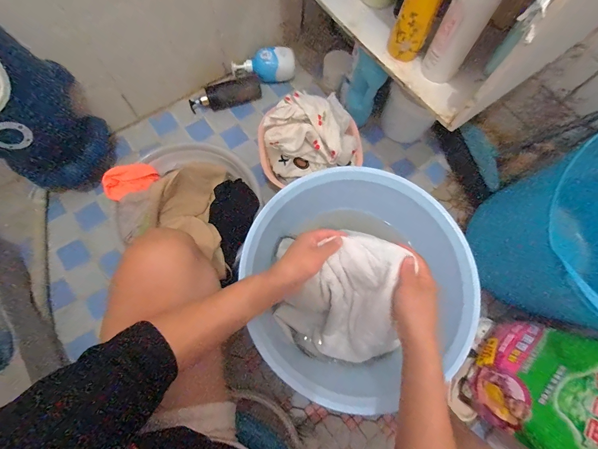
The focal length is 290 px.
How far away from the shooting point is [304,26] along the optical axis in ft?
3.258

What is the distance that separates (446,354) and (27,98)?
3.197 feet

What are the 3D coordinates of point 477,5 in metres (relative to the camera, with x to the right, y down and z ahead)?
(0.283, -0.347, 0.456)

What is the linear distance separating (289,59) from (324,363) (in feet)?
2.869

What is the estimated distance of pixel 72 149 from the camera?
797 mm

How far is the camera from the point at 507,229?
0.768 metres

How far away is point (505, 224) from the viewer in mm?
775

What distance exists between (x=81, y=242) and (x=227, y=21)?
783mm

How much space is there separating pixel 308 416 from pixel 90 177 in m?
0.910

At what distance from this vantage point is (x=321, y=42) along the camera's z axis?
1036 mm

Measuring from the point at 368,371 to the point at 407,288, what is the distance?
22.4cm

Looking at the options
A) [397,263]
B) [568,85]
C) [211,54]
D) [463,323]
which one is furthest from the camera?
[211,54]

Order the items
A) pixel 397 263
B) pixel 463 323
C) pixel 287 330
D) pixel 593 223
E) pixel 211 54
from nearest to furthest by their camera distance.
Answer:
pixel 397 263, pixel 463 323, pixel 287 330, pixel 593 223, pixel 211 54

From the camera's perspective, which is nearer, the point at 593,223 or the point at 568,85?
the point at 593,223

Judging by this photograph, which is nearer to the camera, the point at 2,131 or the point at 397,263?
the point at 397,263

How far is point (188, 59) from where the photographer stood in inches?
34.98

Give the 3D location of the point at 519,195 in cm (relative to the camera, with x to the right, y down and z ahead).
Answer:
(57.6, -7.5, 75.4)

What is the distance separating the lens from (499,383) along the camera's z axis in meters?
0.590

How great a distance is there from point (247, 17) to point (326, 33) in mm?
284

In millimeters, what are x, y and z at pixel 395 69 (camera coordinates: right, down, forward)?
(196, -316, 586)

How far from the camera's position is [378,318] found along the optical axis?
46.3cm

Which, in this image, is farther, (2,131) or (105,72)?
(105,72)

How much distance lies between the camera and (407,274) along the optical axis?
1.277ft
